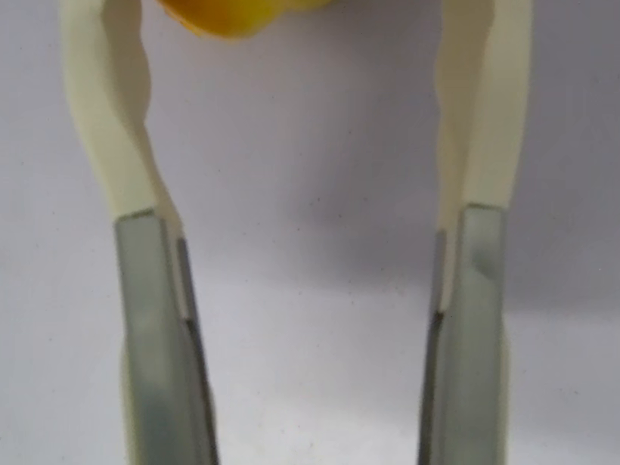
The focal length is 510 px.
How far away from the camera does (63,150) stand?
0.452ft

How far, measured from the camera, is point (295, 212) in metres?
0.129

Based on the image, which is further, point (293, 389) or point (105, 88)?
point (293, 389)

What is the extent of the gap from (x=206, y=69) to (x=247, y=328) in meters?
0.063

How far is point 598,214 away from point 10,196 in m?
0.152

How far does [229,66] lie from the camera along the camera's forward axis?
12.6 centimetres

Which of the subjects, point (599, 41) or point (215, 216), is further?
point (215, 216)

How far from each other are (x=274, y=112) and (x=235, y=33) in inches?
0.99

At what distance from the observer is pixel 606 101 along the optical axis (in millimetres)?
112

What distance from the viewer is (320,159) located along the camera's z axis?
126 millimetres

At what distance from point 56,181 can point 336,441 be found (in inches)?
3.94

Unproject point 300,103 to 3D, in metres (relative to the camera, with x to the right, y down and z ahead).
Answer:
(-0.002, -0.029, 0.124)

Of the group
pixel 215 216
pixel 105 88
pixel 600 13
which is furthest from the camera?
pixel 215 216

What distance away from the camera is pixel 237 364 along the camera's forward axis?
138 mm

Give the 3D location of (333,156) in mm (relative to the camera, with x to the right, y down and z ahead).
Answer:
(6, -17, 125)

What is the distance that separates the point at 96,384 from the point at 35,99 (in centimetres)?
7.5

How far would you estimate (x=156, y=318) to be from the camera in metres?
0.069

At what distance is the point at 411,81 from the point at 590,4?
41 millimetres

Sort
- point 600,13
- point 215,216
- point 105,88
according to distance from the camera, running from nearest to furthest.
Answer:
point 105,88 < point 600,13 < point 215,216

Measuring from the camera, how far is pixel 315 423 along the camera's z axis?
13.7 centimetres

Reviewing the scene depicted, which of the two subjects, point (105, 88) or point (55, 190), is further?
point (55, 190)

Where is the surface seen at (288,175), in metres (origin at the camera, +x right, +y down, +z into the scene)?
(-0.005, -0.013, 0.128)

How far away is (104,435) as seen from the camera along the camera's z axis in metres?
0.150
